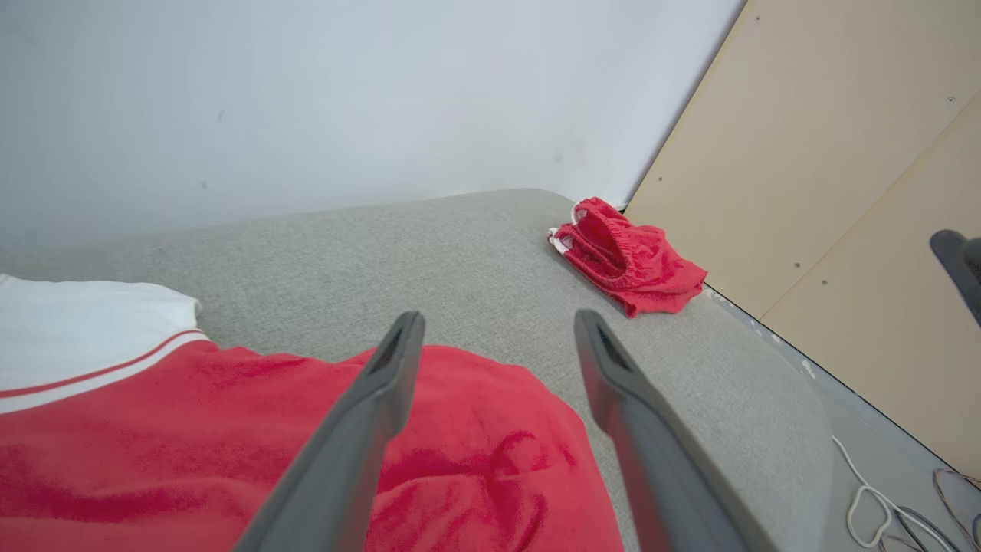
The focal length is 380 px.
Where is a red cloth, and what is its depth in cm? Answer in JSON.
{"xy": [621, 254], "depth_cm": 35.9}
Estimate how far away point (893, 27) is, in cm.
74.3
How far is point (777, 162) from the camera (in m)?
1.001
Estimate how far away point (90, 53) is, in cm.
33.9
